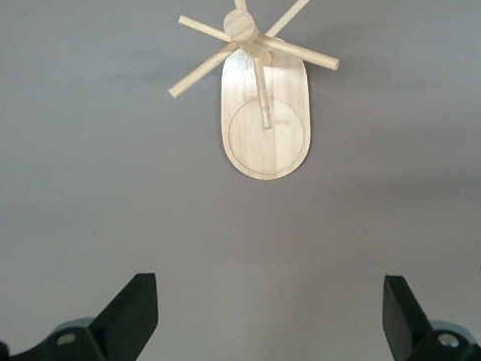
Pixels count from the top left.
(1) Is the rack near (262,99) on the left or right of the gripper as seen in the photo?
Solution: left
(2) As viewed from the wrist camera, by how much is the rack near (262,99) above or below the gripper's line? Round it.
Solution: up 10 centimeters
(3) Question for the scene: gripper goes 10 centimeters ahead in its facing direction — is the rack near (262,99) still beyond it? Write 1 for yes and 0 for no.
Solution: 1
